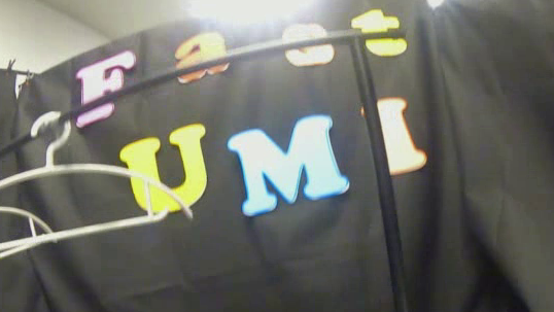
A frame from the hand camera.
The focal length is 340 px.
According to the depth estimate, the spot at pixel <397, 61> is 1221 mm from the camera.
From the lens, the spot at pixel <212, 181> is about 1122 mm away.
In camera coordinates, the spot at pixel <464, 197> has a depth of 979 mm.
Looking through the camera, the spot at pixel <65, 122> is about 404 mm away.
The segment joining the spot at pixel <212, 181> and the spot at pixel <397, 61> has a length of 876 mm.
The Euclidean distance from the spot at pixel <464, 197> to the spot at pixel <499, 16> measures 728 mm.
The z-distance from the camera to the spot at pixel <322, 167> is 1104 mm.
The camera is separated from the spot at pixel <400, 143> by 1105 mm.
